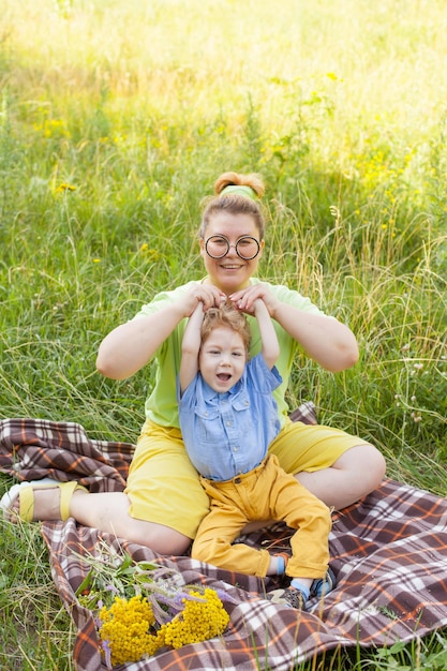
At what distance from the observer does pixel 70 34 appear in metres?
8.78

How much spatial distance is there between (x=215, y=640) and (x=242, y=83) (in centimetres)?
637

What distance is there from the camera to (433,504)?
3.09 m

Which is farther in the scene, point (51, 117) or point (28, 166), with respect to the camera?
point (51, 117)

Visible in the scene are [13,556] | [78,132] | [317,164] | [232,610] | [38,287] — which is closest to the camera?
[232,610]

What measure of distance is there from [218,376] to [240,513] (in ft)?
1.65

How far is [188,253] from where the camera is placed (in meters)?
4.74

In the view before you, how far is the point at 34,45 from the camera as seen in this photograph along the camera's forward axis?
27.1 ft

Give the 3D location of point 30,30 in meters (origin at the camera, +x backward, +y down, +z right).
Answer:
(-8.62, -3.33, -2.11)

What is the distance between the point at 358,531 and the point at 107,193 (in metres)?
3.03

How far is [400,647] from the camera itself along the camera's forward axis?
7.27 ft

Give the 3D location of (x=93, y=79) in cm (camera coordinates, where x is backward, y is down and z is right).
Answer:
(-769, -249, -126)

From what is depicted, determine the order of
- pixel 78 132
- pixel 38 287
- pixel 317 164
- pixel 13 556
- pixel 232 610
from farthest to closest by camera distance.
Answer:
pixel 78 132 → pixel 317 164 → pixel 38 287 → pixel 13 556 → pixel 232 610

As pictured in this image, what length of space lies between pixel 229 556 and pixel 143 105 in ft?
16.4

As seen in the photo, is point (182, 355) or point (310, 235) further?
point (310, 235)

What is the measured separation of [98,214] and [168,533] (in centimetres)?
270

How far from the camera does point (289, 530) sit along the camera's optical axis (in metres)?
3.03

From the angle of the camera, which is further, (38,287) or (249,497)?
(38,287)

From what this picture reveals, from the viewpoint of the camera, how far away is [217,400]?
2863mm

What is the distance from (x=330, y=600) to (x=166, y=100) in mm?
5400

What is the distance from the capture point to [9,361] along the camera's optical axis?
3.80 meters

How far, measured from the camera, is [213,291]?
2936 millimetres

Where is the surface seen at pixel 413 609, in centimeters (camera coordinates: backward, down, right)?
(-246, 85, 59)
